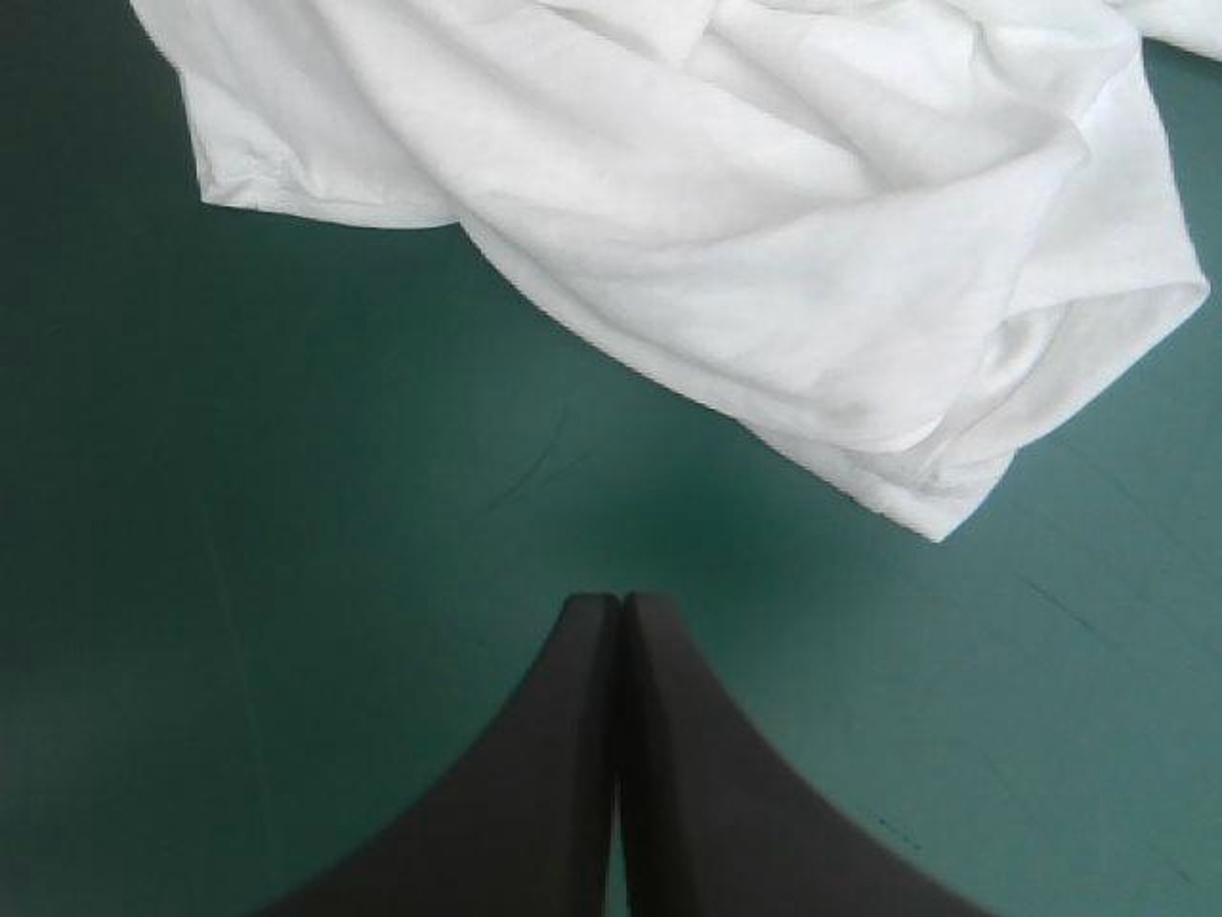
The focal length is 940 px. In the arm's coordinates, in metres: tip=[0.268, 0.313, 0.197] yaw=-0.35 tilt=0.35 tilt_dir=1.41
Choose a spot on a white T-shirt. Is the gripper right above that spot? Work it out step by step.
White T-shirt: pixel (881, 228)
Going straight down, the gripper lands at: (644, 527)
Gap right in the picture ≈ 0.057 m
Gap up in the picture ≈ 0.078 m
Picture right, in the arm's axes = (cos(yaw), sin(yaw)) = (cos(-0.35), sin(-0.35)) = (0.939, -0.343)
Picture up, in the arm's axes = (-sin(yaw), cos(yaw)) = (0.343, 0.939)
Move = gap right * picture right + gap up * picture up = 0.057 * (0.939, -0.343) + 0.078 * (0.343, 0.939) = (0.080, 0.054) m
Goal = tip + move = (0.268, 0.313) + (0.080, 0.054) = (0.348, 0.367) m
Distance to move = sqrt(0.080^2 + 0.054^2) = 0.097 m
Lined up (within 0.02 m)? 0.097 >= 0.02, so no
